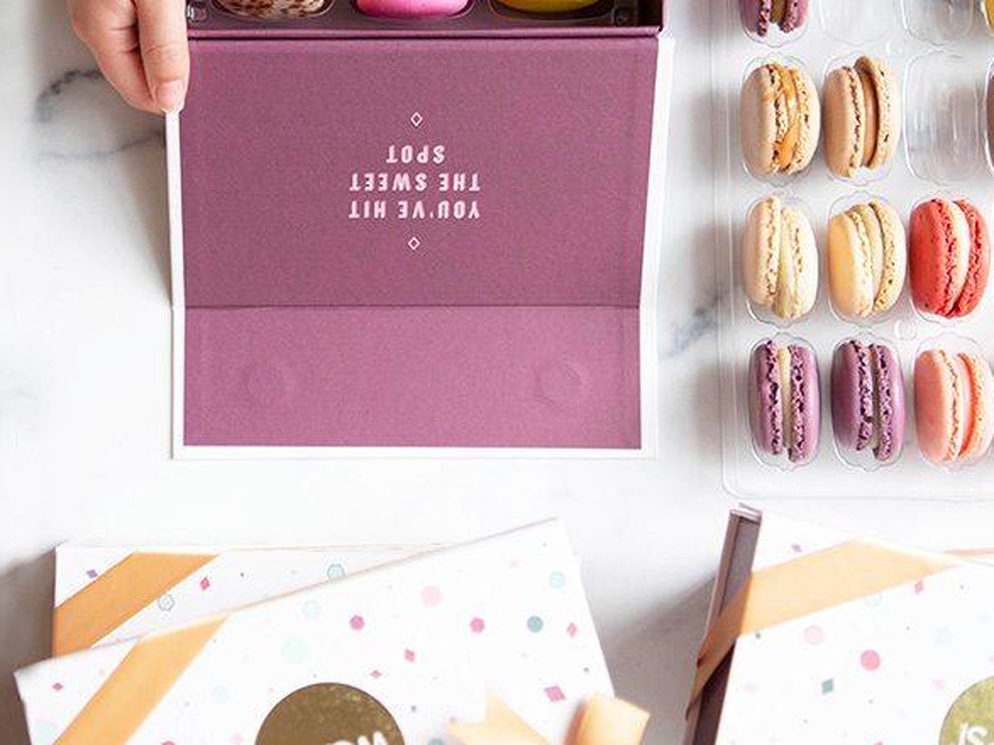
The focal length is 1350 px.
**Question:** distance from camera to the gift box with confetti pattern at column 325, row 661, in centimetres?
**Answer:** Maybe 42.0 centimetres.

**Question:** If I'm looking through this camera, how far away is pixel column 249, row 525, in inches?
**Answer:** Roughly 21.2 inches.

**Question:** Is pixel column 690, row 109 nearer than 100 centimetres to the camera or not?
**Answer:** Yes.

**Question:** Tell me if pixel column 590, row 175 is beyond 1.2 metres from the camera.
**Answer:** No.

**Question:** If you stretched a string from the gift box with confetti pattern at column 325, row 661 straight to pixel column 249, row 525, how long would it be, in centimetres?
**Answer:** approx 12.4 centimetres

